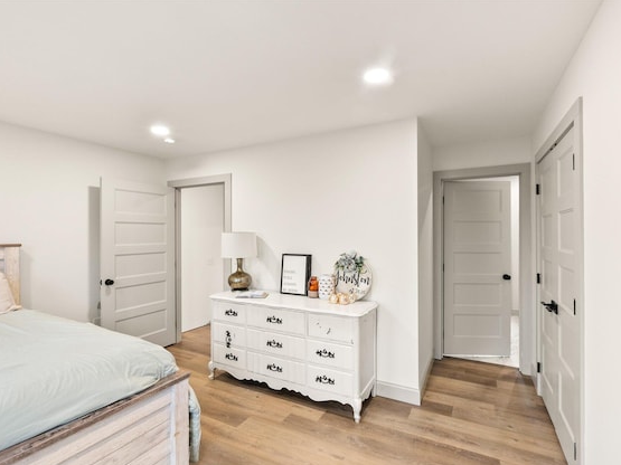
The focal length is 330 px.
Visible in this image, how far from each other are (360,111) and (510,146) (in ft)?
5.77

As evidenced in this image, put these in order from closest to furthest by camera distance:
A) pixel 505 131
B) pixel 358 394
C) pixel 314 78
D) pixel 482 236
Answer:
pixel 314 78
pixel 358 394
pixel 505 131
pixel 482 236

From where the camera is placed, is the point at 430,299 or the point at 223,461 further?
the point at 430,299

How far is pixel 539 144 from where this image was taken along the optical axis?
282 centimetres

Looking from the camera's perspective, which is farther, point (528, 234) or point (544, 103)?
point (528, 234)

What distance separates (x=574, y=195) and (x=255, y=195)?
9.10ft

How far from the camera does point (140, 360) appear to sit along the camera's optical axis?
69.9 inches

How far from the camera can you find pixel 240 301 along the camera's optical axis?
3086mm

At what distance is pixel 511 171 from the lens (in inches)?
132

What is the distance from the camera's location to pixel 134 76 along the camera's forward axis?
6.87 ft

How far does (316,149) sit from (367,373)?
2.12 metres

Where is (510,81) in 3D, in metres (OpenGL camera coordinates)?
(1.30, 0.99, -2.16)

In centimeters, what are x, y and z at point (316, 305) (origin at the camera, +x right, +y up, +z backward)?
(5, -63, -285)

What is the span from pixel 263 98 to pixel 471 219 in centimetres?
278

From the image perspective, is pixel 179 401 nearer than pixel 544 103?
Yes

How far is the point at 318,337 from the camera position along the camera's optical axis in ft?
8.87

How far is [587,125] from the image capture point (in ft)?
5.38

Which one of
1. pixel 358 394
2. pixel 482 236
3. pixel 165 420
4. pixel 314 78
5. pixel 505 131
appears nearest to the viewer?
pixel 165 420

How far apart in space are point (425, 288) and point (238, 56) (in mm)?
2567

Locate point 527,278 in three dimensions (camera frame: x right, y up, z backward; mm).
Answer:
(2174, -466, -3317)

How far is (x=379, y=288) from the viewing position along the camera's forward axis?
2953 mm

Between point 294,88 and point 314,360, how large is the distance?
6.87 ft

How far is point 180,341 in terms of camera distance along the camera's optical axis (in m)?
4.41
